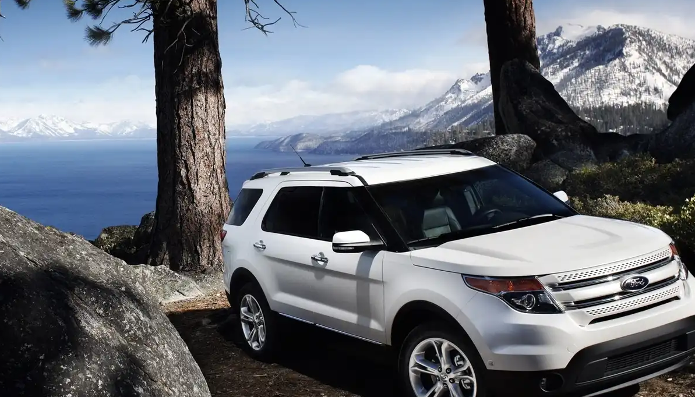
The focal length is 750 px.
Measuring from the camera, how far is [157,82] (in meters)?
12.0

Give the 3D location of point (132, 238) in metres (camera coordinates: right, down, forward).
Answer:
(-4.44, 0.83, 15.09)

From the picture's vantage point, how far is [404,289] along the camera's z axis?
5.63 m

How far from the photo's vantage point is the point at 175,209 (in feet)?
39.3

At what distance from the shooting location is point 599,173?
13018 mm

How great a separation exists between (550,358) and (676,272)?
132cm

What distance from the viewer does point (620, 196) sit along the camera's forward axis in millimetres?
12222

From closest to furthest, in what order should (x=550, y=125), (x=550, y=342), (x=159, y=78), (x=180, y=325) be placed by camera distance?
(x=550, y=342), (x=180, y=325), (x=159, y=78), (x=550, y=125)

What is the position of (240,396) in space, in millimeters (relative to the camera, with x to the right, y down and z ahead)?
(-952, 1764, 6613)

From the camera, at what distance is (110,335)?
3.80 metres

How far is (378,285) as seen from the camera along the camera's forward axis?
19.4 feet

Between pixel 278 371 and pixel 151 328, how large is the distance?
3.15 metres

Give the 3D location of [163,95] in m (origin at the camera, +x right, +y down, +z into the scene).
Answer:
(-2.98, -1.67, 11.85)

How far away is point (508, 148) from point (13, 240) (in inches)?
461

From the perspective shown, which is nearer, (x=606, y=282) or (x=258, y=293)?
(x=606, y=282)

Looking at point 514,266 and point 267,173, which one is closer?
point 514,266

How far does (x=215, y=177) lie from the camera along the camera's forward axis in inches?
475

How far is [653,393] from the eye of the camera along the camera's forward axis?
583cm

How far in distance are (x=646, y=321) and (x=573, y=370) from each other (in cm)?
67

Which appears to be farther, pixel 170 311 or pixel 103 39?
pixel 103 39

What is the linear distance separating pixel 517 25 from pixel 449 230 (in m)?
11.2

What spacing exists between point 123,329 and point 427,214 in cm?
296

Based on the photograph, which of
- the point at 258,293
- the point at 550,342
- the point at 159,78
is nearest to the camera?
the point at 550,342
